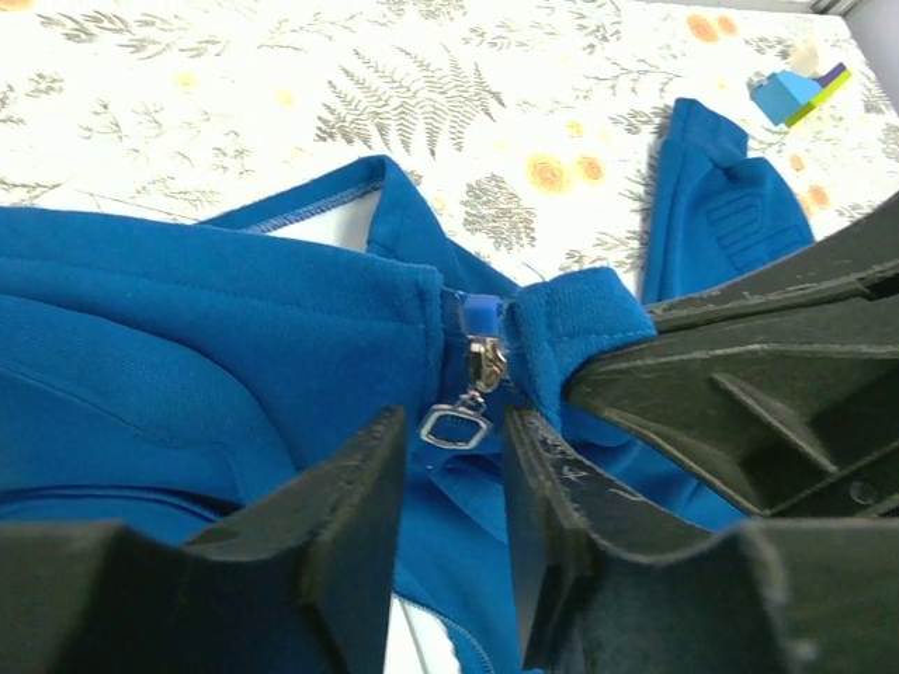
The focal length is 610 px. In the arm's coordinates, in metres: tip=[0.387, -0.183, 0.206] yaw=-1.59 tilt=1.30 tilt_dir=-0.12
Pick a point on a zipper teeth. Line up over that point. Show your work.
Zipper teeth: at (453, 624)
Where the gripper would land: (453, 419)
Offset right in the image ≈ 0.067 m
Offset up in the image ≈ -0.052 m
Image right, in the arm's axes = (cos(yaw), sin(yaw)) = (cos(-1.59), sin(-1.59)) = (-0.019, -1.000)
Image up, in the arm's axes = (-sin(yaw), cos(yaw)) = (1.000, -0.019)
Move = offset right × image right + offset up × image up = 0.067 × (-0.019, -1.000) + (-0.052) × (1.000, -0.019) = (-0.053, -0.066) m
New position = tip + move = (0.387, -0.183) + (-0.053, -0.066) = (0.334, -0.249) m
Length of the move = √((-0.053)² + (-0.066)²) = 0.085 m
Lined up to begin with (within 0.02 m)? 0.085 ≥ 0.02, so no
